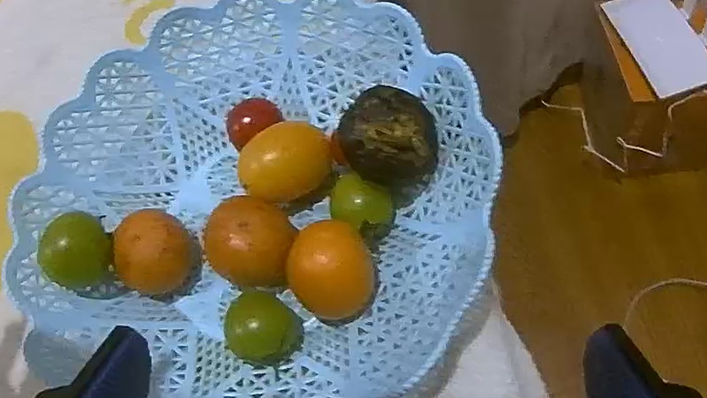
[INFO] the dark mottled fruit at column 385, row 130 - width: 37 mm
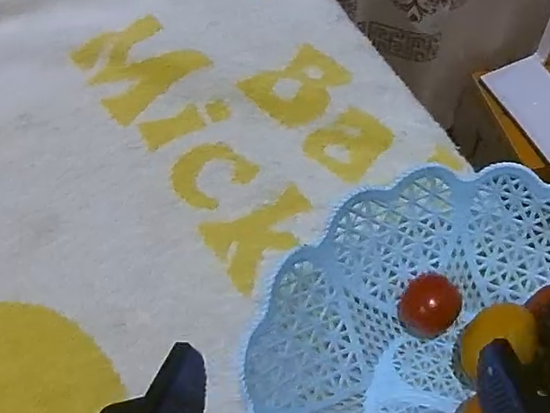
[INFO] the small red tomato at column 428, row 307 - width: 28 mm
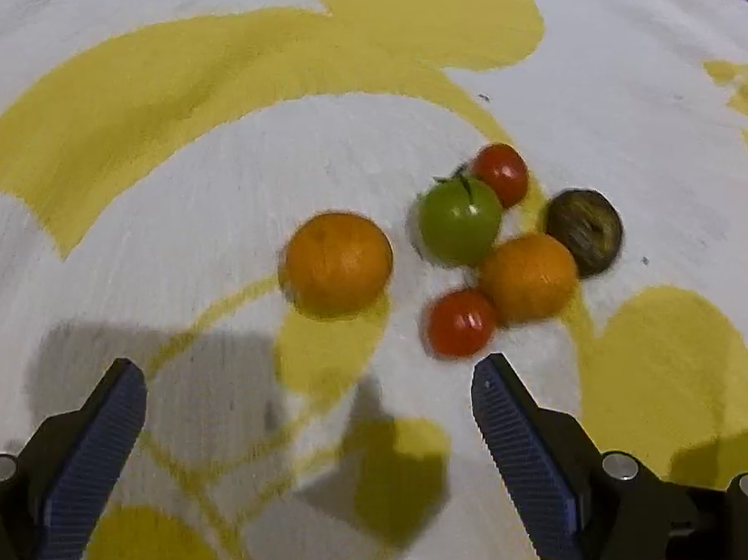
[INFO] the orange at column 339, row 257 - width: 39 mm
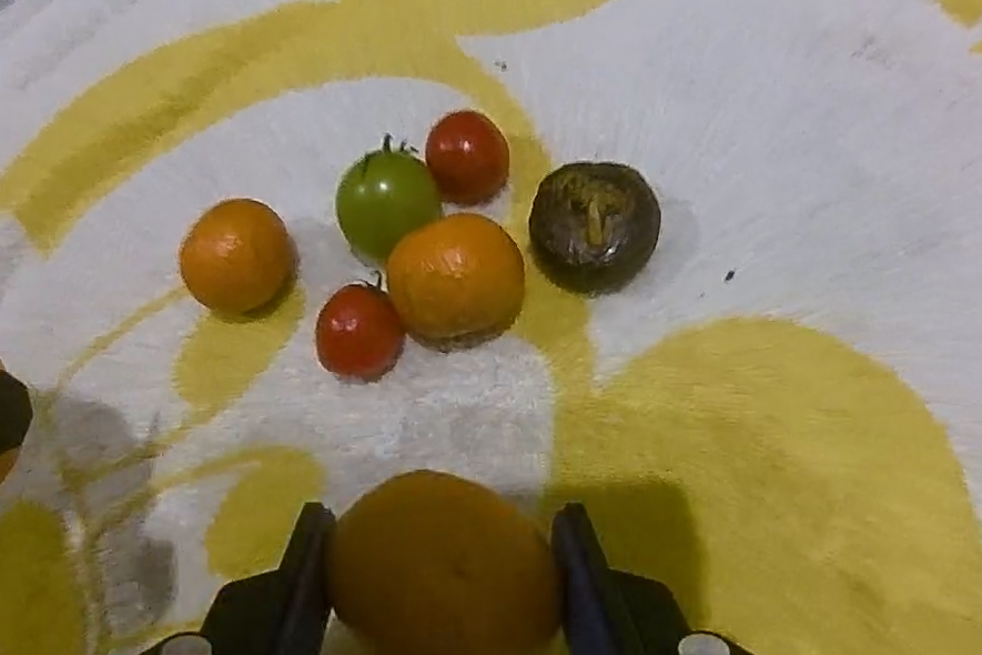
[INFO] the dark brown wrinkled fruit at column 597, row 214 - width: 38 mm
